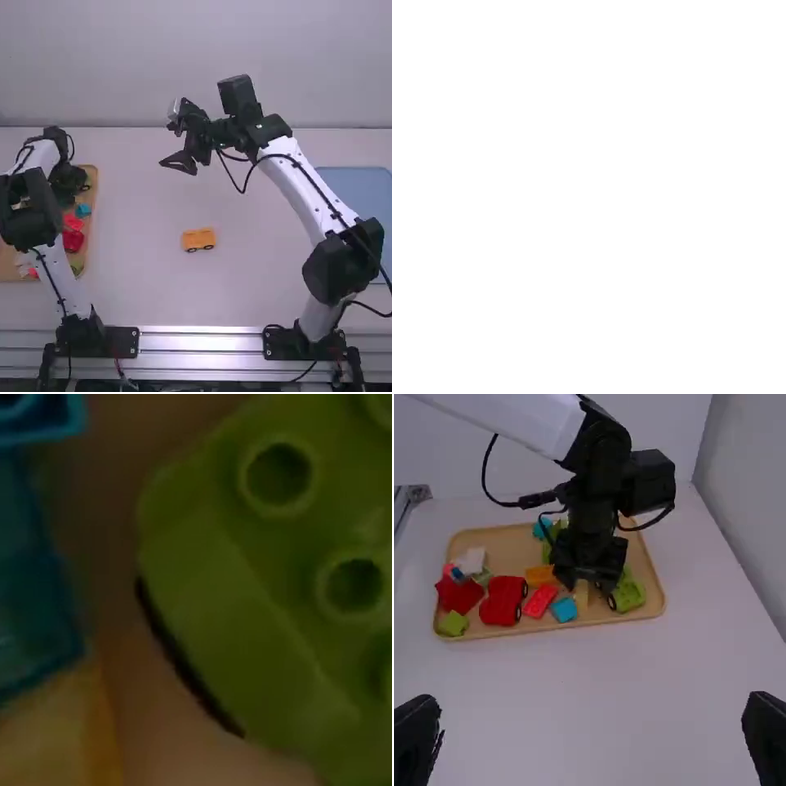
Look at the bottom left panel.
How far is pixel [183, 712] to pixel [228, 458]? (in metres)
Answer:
0.048 metres
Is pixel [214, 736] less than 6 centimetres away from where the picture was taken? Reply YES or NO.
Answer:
NO
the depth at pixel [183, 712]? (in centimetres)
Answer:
11.2 centimetres
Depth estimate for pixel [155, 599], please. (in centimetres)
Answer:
8.0 centimetres
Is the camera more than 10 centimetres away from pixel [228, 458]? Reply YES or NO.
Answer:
NO
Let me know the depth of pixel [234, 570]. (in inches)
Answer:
3.1 inches
